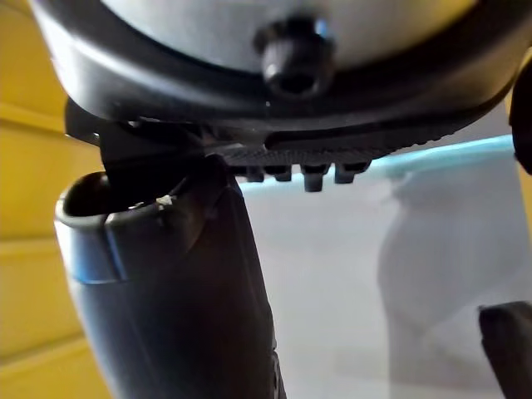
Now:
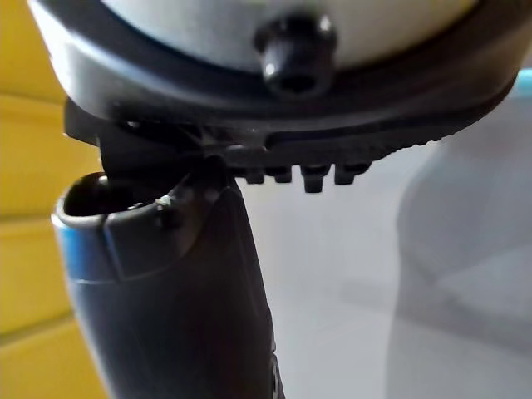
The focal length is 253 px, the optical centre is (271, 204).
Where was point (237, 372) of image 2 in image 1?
on the gripper
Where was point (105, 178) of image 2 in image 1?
on the gripper
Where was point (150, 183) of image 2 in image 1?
on the gripper
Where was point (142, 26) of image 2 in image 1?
on the gripper
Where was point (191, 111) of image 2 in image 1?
on the gripper
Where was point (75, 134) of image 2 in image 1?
on the gripper
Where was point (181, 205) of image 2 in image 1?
on the gripper
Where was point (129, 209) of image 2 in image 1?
on the gripper
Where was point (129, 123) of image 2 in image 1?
on the gripper
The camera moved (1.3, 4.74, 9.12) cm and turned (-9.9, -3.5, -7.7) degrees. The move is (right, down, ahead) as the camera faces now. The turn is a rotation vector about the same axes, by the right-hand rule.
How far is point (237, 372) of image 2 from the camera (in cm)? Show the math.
In image 1: it moves with the camera, so can't triangulate
Depth ~ 7.8 cm
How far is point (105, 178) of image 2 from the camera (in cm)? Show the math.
In image 1: it moves with the camera, so can't triangulate
Depth ~ 7.1 cm
